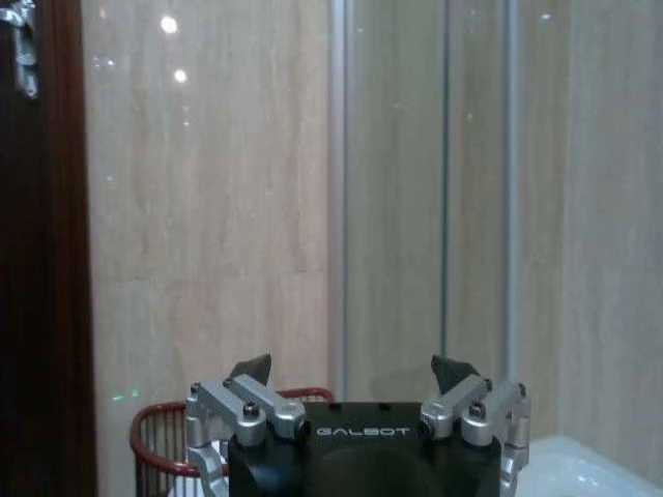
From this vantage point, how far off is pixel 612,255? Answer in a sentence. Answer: The camera is 97.0 cm from pixel 612,255.
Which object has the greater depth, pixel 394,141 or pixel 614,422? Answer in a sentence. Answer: I think pixel 614,422.
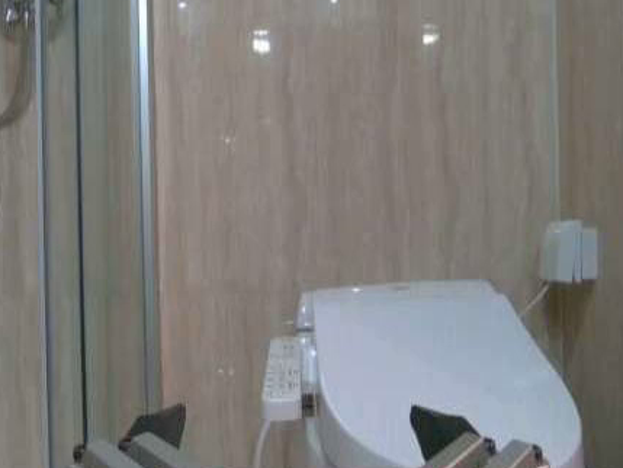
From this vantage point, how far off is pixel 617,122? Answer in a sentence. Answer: The camera is 106.7 cm from pixel 617,122.
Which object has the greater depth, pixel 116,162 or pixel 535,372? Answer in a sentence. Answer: I think pixel 116,162.
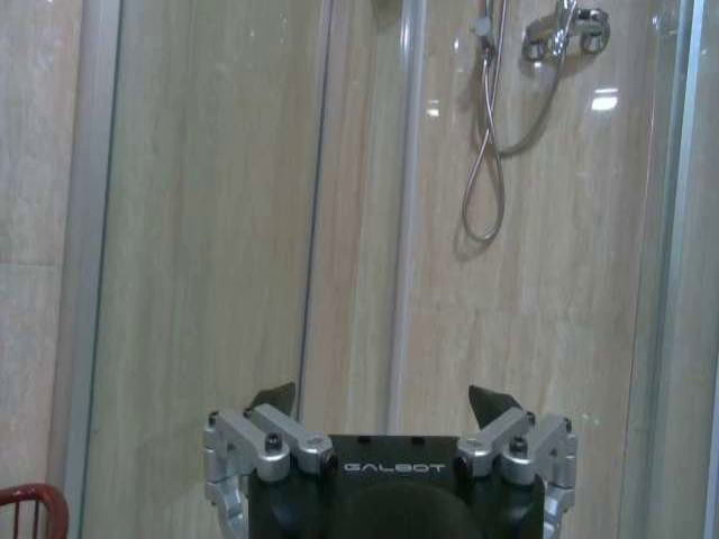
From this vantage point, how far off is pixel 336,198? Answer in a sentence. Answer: The camera is 108.0 cm from pixel 336,198.
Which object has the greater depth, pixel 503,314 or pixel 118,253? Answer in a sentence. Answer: I think pixel 503,314.
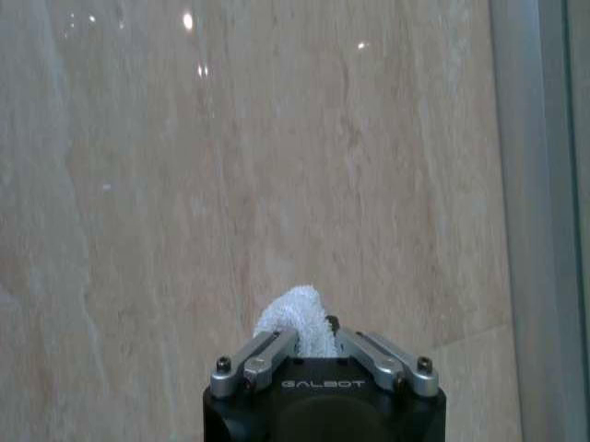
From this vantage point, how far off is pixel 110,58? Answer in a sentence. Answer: The camera is 20.0 cm from pixel 110,58.
